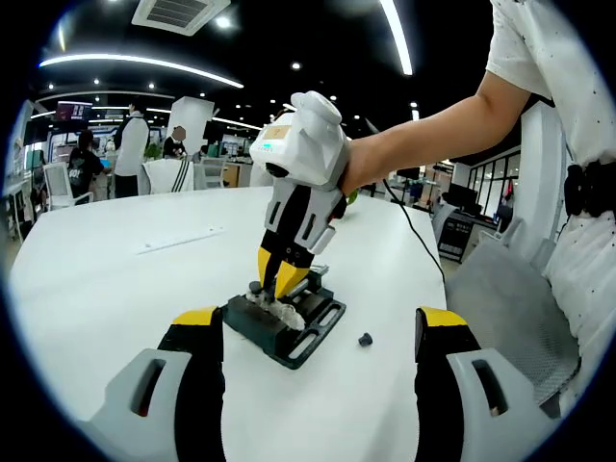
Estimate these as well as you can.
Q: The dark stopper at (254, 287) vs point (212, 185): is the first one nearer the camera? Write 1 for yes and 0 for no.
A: 1
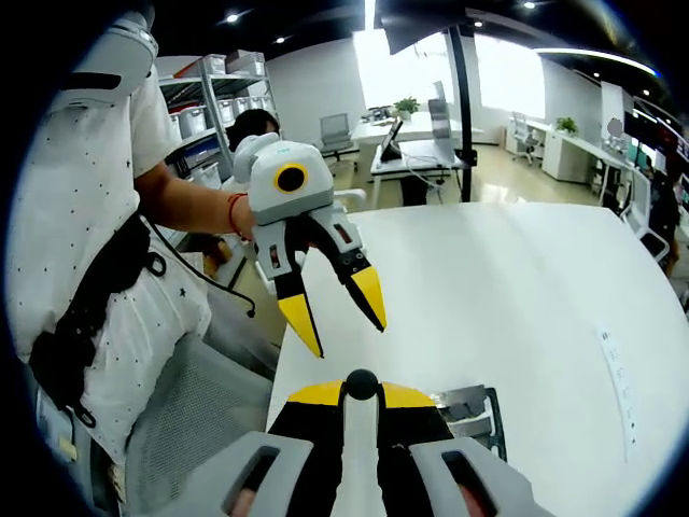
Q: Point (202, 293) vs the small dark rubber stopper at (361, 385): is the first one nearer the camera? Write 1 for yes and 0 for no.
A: 0
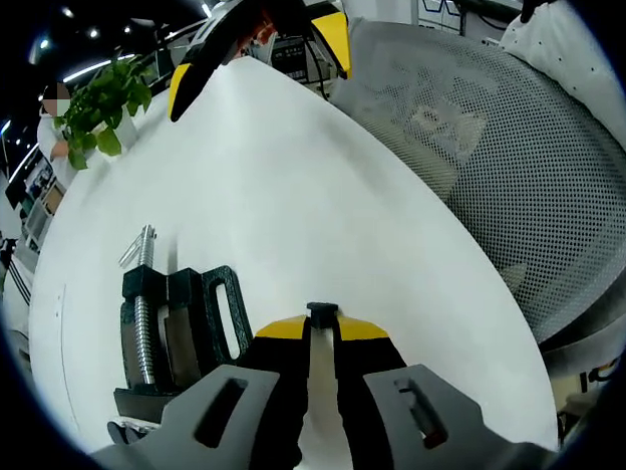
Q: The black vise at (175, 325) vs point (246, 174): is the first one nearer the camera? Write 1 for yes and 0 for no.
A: 1
